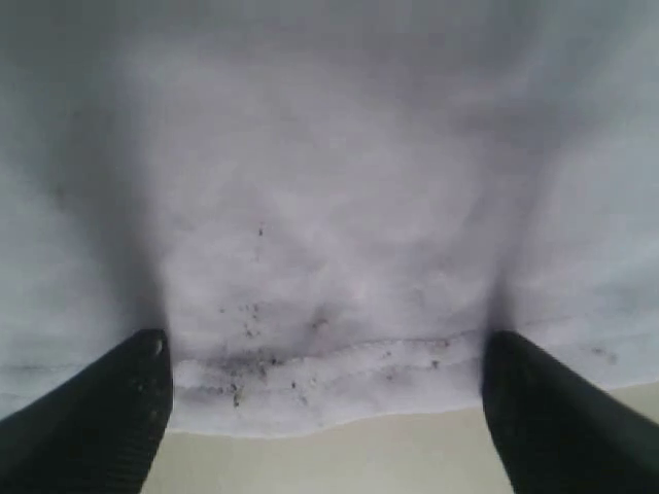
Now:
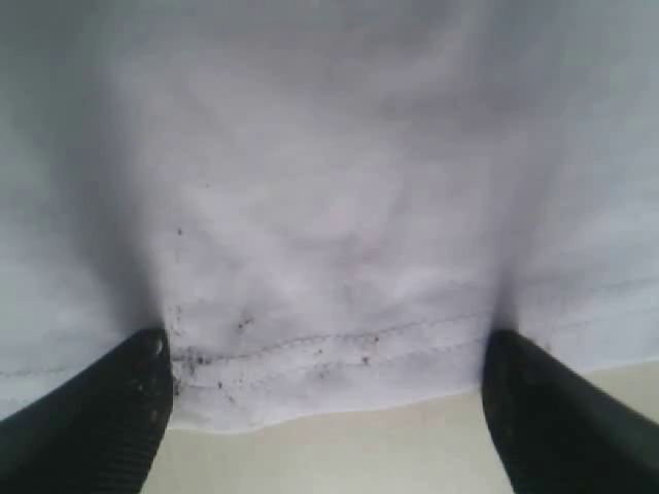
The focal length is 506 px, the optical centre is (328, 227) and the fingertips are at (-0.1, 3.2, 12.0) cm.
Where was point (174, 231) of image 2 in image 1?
[255, 230]
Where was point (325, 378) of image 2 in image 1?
[393, 380]
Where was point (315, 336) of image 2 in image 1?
[385, 338]
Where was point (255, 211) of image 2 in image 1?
[335, 214]
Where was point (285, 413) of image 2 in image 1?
[354, 413]
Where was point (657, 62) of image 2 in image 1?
out of view
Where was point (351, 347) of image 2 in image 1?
[421, 351]
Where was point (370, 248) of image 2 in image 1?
[444, 255]
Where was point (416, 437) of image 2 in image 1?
[475, 440]
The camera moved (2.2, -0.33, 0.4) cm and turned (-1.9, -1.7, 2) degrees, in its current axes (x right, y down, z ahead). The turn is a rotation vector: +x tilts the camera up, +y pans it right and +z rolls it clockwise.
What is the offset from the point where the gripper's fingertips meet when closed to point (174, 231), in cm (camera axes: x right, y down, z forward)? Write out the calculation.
In image 1: (255, 230)
Lens distortion: small
With the camera's turn undone = (255, 230) rotated by (1.9, 1.7, -2) degrees = (270, 216)
Disparity in x = 270 - 174 = 96 px
Pixels from centre = 270 - 328 = -58 px
Depth = (focal length × move right - pixels from centre × move ahead) / disparity = (506 × 2.2 - (-58) × 0.4) / 96 = (1113.2 - (-23.2)) / 96 = 1136.4 / 96 = 11.8 cm
Right of the camera = (x - centre x) × depth / focal length = (174 - 328) × 11.8 / 506 = -3.6 cm
Down from the camera = (y - centre y) × depth / focal length = (231 - 227) × 11.8 / 506 = 0.1 cm
Offset = (right, down, depth) - fingertips = (-3.6, 0.1, 11.8) - (-0.1, 3.2, 12.0) = (-3.5, -3.1, -0.2) cm
Between the fingers? no
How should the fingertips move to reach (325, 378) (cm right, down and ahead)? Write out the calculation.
In image 1: (393, 380)
Lens distortion: small
With the camera's turn undone = (393, 380) rotated by (1.9, 1.7, -2) degrees = (413, 360)
Disparity in x = 413 - 325 = 88 px
Pixels from centre = 413 - 328 = 85 px
Depth = (focal length × move right - pixels from centre × move ahead) / disparity = (506 × 2.2 - 85 × 0.4) / 88 = (1113.2 - 34) / 88 = 1079.2 / 88 = 12.3 cm
Right of the camera = (x - centre x) × depth / focal length = (325 - 328) × 12.3 / 506 = -0.1 cm
Down from the camera = (y - centre y) × depth / focal length = (378 - 227) × 12.3 / 506 = 3.7 cm
Offset = (right, down, depth) - fingertips = (-0.1, 3.7, 12.3) - (-0.1, 3.2, 12.0) = (0.0, 0.5, 0.3) cm
Between the fingers? yes
